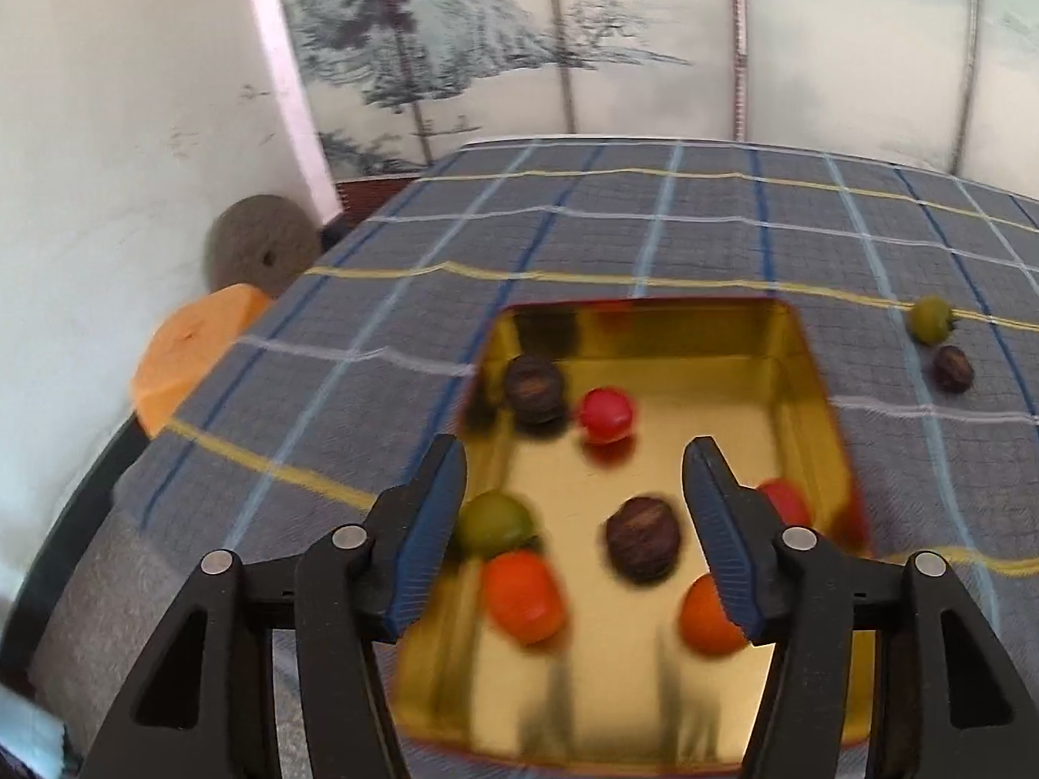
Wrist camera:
When the orange stool at x=186, y=347 and the small red tomato at x=606, y=413 are slid together sideways, which edge of the orange stool at x=186, y=347 makes contact, left or right?
right
If the picture were reflected across its vertical centre line, is the small red tomato at x=606, y=413 then to the left or right of the grey disc at x=263, y=240?
left
Which of the grey disc at x=263, y=240 or the small red tomato at x=606, y=413 would a ball rolled straight from the camera at constant speed hit first, if aimed at each in turn?
the small red tomato
Suppose both were swapped for identical balls at the same spots. Which ball would appear tinier, the small red tomato at x=606, y=413 or the grey disc at x=263, y=240?
the grey disc
If something struck the orange stool at x=186, y=347 on its left as seen in the photo, would the orange stool at x=186, y=347 move toward the edge or the middle of the frame?
the middle
